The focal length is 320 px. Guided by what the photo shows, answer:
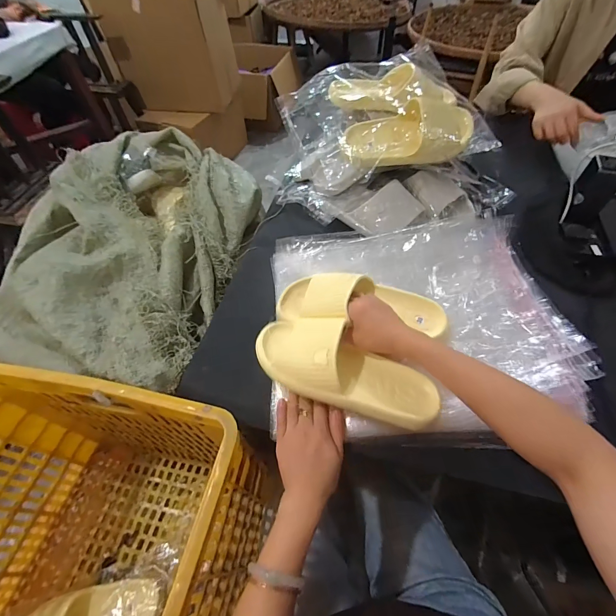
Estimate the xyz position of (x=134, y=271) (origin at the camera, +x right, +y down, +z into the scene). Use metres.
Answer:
(-0.339, -0.072, 0.646)

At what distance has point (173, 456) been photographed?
0.756m

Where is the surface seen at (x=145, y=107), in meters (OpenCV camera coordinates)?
(-1.069, -1.329, 2.162)

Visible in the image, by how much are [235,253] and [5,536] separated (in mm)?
664

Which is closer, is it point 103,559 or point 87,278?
point 87,278

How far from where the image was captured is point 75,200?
2.296 feet

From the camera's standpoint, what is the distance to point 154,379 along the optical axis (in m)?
0.474

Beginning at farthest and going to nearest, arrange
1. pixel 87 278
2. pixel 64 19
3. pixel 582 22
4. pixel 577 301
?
pixel 64 19
pixel 582 22
pixel 87 278
pixel 577 301

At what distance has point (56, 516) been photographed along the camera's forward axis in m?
0.721

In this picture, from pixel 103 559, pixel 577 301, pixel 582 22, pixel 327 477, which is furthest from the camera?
pixel 582 22

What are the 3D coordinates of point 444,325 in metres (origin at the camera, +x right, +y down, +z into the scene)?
(0.197, 0.025, 0.458)

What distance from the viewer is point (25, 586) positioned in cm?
64.6

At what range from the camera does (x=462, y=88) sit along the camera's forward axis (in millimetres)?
2239

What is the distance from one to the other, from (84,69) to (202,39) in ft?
2.791

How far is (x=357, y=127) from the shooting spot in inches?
23.21

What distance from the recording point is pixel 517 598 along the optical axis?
90.7 centimetres

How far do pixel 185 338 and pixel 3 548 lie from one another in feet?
1.747

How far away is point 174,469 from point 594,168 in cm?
103.2

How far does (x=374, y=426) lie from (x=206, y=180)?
0.575 m

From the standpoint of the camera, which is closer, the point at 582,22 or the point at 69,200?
the point at 69,200

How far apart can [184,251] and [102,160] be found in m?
0.362

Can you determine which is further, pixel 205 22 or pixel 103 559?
pixel 205 22

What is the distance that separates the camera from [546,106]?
738mm
